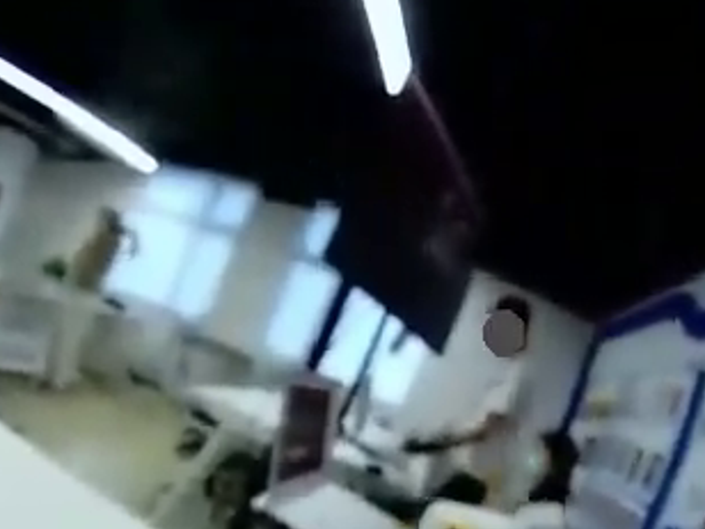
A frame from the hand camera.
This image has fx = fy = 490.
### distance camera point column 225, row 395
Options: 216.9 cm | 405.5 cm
216.9 cm

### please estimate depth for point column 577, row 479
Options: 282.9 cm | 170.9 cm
282.9 cm

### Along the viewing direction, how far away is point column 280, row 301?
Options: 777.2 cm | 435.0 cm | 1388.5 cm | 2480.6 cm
435.0 cm

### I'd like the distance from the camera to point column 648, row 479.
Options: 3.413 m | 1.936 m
1.936 m

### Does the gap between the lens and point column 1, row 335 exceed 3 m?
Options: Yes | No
No

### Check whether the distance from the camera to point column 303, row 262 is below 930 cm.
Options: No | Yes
Yes

